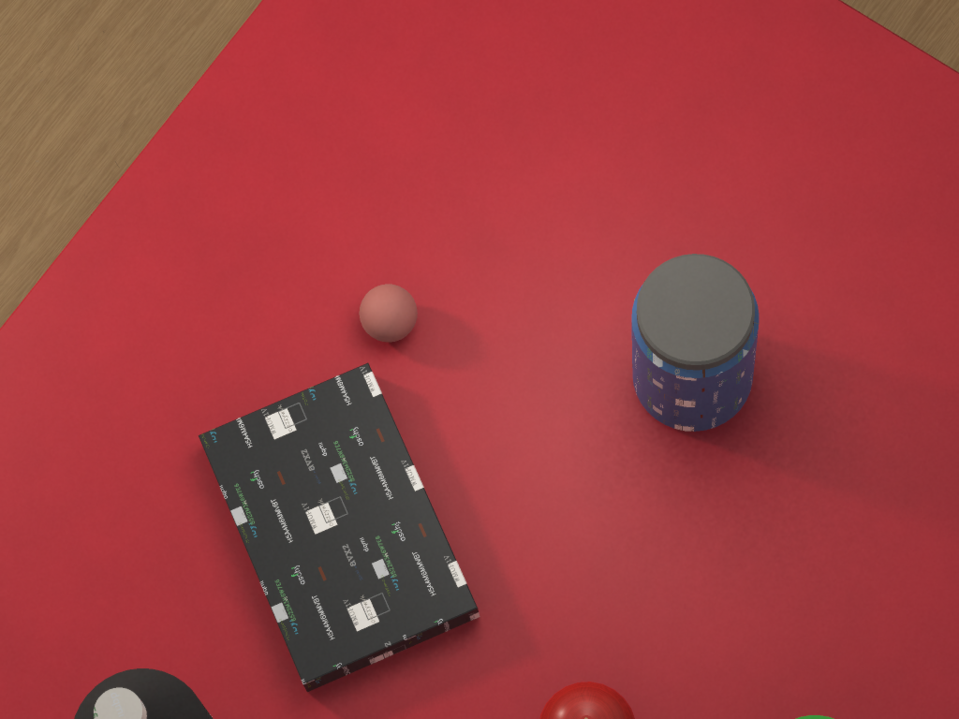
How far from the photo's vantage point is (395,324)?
2.116 m

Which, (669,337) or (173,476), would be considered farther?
(173,476)

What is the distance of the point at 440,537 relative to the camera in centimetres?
207.1

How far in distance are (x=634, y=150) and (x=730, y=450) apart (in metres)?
0.247

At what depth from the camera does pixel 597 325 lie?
2145 millimetres

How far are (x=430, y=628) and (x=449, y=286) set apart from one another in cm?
26.9

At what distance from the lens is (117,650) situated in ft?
6.849

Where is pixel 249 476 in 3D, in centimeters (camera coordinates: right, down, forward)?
(-16.6, 8.5, 209.3)

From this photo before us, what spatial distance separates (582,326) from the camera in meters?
2.146

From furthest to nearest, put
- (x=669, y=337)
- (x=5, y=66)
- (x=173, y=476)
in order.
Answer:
(x=5, y=66)
(x=173, y=476)
(x=669, y=337)

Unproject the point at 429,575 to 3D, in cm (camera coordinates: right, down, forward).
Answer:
(-3.6, 15.4, 206.3)

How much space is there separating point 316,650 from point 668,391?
12.16 inches

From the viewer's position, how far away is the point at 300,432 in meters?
2.101

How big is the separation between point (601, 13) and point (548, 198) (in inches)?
6.18

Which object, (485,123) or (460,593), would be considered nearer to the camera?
(460,593)

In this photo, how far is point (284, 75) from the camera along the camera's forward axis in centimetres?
222.3

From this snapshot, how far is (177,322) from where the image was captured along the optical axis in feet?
7.101

